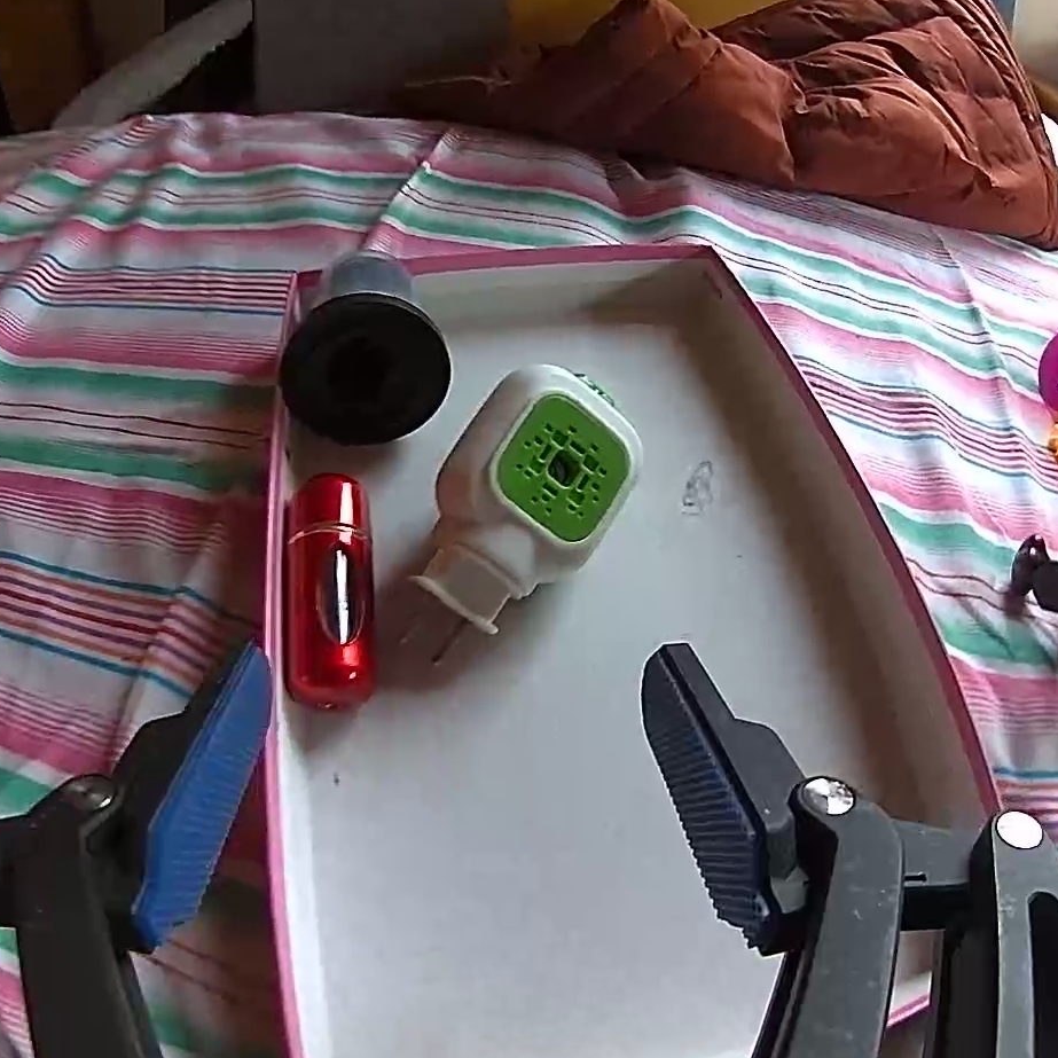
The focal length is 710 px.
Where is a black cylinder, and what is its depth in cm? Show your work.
Location: (366, 368)
Edges: (282, 397), (429, 316)
Size in pixels = sqrt((429 - 282)^2 + (397 - 316)^2) = 168 px
Actual size: about 5.8 cm
Depth = focal length * actual size / size in pixels = 710 * 5.8 / 168 = 24.5 cm
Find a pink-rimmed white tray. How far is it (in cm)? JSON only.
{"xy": [766, 545], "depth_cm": 22.5}
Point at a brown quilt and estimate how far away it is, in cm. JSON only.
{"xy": [825, 103], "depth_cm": 37.5}
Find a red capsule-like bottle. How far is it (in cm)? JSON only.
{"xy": [329, 587], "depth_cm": 19.3}
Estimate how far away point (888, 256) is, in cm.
36.3
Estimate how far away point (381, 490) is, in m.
0.245
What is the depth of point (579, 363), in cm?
28.4
